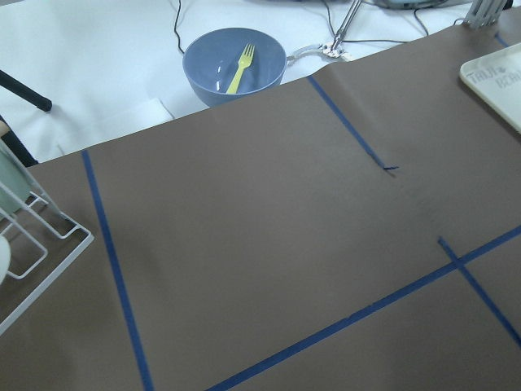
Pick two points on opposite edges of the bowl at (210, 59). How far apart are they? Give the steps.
Actual size ~ 19.0 cm
Opposite edges: (187, 77), (281, 46)
Size in pixels = sqrt((281 - 187)**2 + (77 - 46)**2) = 99 px
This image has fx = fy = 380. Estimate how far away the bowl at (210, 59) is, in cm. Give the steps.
Distance from the camera = focal length * actual size / size in pixels = 380 * 19.0 / 99 = 72.9 cm
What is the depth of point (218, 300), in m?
0.45
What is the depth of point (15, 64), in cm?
82.2
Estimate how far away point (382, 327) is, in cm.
43.4
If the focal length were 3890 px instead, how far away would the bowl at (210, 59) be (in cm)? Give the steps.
Distance from the camera = focal length * actual size / size in pixels = 3890 * 19.0 / 99 = 746.6 cm
